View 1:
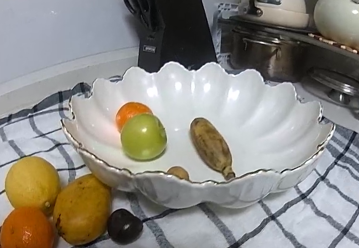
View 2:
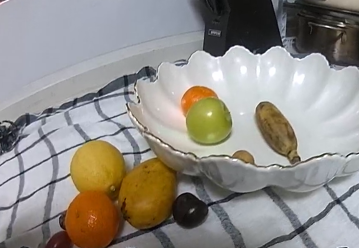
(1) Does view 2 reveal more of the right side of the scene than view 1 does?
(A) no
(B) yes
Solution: (A) no
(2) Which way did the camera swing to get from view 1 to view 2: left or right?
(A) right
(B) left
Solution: (B) left
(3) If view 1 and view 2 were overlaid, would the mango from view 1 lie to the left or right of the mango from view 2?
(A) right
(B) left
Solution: (B) left
